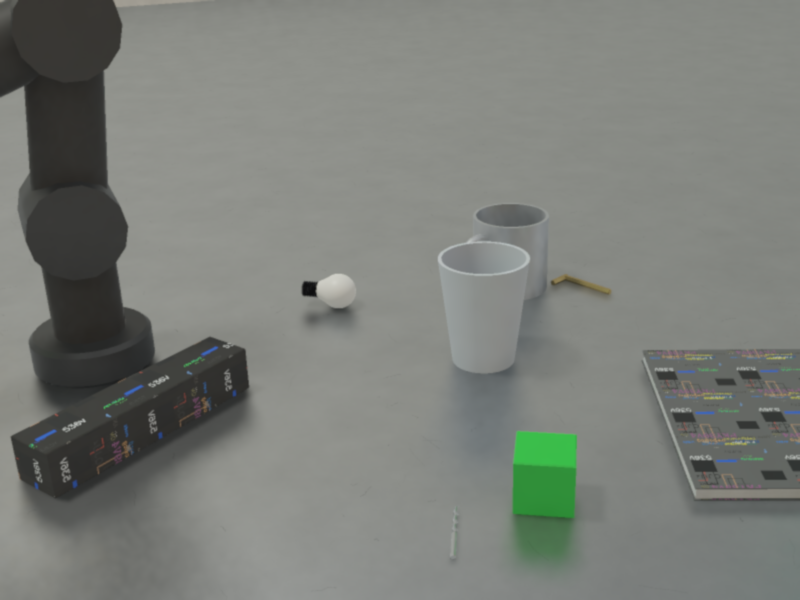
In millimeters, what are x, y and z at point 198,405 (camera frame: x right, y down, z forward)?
(-170, 89, 872)

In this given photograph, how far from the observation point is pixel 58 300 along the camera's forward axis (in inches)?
36.19

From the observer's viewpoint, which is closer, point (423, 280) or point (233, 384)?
point (233, 384)

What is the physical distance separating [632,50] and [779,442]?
1646mm

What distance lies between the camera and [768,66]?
6.849ft

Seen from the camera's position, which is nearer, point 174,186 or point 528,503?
point 528,503

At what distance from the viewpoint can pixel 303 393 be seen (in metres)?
0.908

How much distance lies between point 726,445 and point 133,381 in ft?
1.558

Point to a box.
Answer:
(128, 416)

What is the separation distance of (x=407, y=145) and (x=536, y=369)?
76.9cm

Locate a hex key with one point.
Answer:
(580, 283)

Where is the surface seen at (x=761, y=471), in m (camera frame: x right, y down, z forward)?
(0.264, 0.125, 0.757)

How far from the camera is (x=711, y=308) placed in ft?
3.422

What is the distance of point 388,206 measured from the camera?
1364 millimetres

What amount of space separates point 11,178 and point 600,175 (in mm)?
861

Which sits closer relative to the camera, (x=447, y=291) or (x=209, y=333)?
(x=447, y=291)

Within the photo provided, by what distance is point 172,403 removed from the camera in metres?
0.847

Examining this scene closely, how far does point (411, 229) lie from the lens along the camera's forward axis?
128.1 cm

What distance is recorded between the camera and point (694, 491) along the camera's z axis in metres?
0.749
